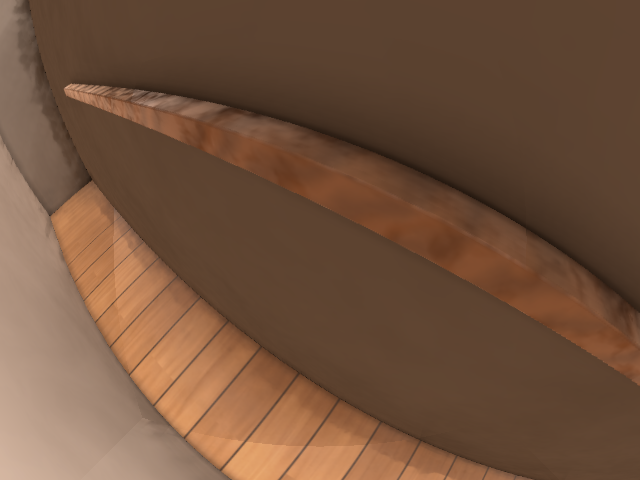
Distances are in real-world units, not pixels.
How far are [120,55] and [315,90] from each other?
0.321 m

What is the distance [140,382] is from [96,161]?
3.195 ft

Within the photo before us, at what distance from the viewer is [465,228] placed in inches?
4.34

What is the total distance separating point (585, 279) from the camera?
0.093 m

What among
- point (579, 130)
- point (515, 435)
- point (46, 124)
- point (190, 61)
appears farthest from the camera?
point (46, 124)

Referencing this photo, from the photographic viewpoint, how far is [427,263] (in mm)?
177

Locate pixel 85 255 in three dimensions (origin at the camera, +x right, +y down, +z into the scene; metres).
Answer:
(-1.417, 0.094, 1.142)

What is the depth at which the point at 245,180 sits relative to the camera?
0.793 feet

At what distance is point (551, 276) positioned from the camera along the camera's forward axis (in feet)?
0.308

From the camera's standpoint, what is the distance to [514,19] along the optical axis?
0.056 meters

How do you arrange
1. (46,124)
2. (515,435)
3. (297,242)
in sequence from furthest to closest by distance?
(46,124) > (515,435) > (297,242)

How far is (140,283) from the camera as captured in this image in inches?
42.31

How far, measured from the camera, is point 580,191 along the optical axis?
81 mm

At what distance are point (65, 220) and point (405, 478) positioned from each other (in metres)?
2.518

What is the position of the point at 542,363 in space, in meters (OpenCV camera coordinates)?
(0.205, 0.114, 0.161)

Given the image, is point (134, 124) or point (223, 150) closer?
point (223, 150)

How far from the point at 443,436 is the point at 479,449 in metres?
0.125

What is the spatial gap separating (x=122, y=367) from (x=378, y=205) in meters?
1.236

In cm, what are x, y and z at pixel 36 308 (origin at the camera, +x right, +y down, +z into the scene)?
(-87.2, 21.1, 44.6)

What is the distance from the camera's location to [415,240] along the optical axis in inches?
5.14

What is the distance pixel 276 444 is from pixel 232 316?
0.494 meters

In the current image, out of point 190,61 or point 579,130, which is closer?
point 579,130

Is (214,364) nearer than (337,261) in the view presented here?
No
